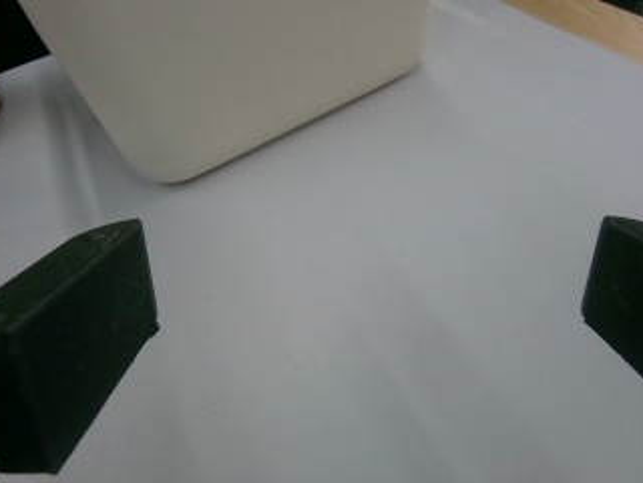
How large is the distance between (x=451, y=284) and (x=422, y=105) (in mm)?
157

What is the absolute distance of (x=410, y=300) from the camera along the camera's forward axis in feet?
0.73

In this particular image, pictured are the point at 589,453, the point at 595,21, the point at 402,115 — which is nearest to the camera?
the point at 589,453

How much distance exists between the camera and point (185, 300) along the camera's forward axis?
0.24 meters

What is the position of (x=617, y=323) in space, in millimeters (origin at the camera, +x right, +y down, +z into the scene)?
(54, 15, 78)

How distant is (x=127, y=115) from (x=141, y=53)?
0.132 feet

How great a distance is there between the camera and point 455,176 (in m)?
0.27

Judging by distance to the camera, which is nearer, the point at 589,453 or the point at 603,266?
the point at 603,266

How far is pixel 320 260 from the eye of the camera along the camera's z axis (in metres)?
0.25

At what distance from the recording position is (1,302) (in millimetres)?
62

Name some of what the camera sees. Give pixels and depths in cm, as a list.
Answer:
- bin (234,69): 25.6 cm

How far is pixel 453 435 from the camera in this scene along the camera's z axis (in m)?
0.18

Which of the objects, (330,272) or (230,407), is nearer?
(230,407)

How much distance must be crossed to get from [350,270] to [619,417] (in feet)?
0.45

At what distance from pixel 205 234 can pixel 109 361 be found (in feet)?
0.66

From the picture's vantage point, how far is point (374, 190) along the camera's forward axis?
275mm

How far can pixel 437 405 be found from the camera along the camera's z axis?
18.9 centimetres

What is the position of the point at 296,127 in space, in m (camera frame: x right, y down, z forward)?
(-0.018, -0.084, 0.325)
